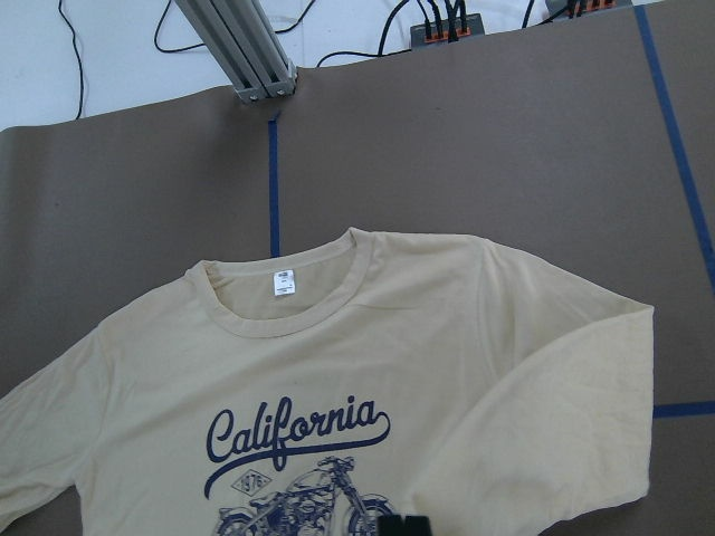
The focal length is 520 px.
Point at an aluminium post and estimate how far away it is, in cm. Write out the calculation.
Location: (240, 50)
Edges: (215, 58), (268, 22)
Span in the image = sqrt((268 - 215)^2 + (58 - 22)^2) = 64 px
True span: about 6.7 cm
Distance from the camera = focal length * true span / span in the image = 520 * 6.7 / 64 = 54.4 cm
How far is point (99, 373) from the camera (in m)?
0.54
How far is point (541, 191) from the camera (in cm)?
49.8
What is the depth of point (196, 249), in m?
0.56
